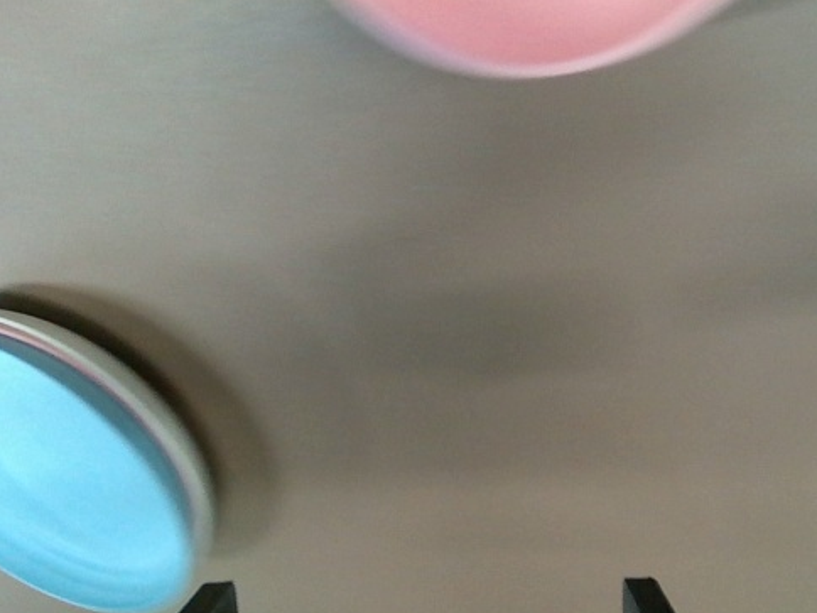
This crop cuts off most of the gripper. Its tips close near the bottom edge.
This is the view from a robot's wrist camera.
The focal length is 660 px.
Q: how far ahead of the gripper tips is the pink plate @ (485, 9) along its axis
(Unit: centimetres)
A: Still 4.9 centimetres.
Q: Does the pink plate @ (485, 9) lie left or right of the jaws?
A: Pretty sure it's right.
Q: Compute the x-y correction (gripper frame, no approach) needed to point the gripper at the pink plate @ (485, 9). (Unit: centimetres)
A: Move 1.4 centimetres right and 15.7 centimetres up.
